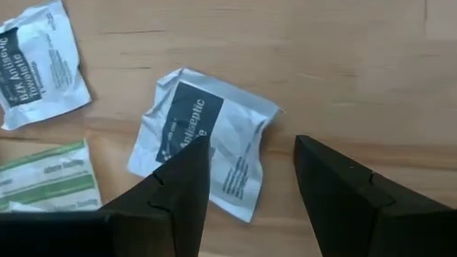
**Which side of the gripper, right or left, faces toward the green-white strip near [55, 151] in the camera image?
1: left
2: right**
1

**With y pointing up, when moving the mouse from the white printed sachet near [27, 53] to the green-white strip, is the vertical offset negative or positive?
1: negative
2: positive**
1

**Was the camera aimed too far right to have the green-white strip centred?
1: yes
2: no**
1

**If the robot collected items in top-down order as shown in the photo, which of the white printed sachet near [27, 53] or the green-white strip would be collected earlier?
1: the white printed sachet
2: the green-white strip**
1

